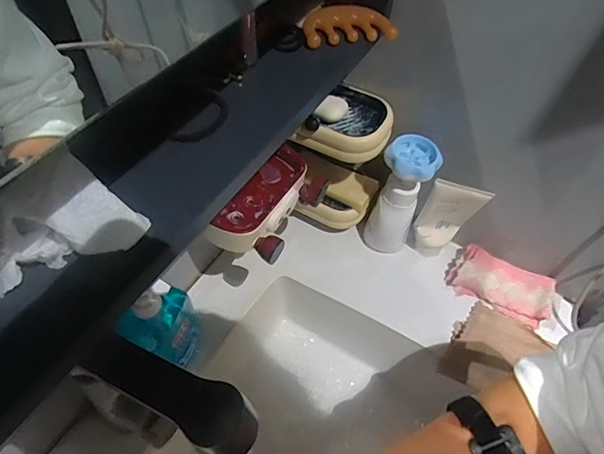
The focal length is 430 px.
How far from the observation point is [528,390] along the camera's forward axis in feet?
1.113

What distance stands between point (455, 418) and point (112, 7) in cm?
79.2

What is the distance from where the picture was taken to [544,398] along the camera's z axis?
328 millimetres

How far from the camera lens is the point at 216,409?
284 millimetres

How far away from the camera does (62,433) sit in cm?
50.0

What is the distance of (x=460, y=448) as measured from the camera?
0.337 meters

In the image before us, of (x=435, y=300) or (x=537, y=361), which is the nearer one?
(x=537, y=361)

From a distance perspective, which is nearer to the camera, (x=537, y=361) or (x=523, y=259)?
(x=537, y=361)

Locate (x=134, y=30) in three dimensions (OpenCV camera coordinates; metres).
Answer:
(-0.286, -0.337, 0.748)

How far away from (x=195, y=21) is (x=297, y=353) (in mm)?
536

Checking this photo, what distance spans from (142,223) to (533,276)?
582 mm

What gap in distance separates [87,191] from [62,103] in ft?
0.964

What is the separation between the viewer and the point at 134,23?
73.9cm

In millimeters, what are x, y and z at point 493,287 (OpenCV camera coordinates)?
(284, 90, 630)

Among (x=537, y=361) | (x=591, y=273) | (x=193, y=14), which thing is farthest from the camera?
(x=193, y=14)

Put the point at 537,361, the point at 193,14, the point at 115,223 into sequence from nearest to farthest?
the point at 115,223
the point at 537,361
the point at 193,14

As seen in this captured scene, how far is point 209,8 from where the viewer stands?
629 mm

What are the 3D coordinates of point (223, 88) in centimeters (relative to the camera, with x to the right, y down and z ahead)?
(-7.1, -12.5, 39.2)

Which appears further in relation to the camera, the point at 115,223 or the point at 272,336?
the point at 272,336

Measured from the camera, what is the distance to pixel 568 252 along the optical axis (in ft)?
1.955

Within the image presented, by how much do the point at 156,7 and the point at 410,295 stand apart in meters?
0.599

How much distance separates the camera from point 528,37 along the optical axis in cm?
50.1

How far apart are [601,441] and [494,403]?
74 millimetres
